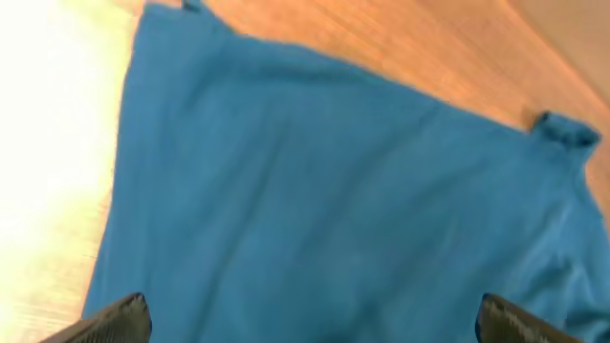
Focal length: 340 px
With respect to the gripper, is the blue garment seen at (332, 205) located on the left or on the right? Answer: Confirmed: right.
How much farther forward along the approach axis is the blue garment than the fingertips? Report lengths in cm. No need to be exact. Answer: I'd say 17 centimetres.
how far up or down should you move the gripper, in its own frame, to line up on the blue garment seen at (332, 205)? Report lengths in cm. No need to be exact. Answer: It's 6 centimetres down in the gripper's frame.
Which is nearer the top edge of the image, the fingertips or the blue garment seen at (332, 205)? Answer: The blue garment seen at (332, 205) is nearer the top of the image than the fingertips.
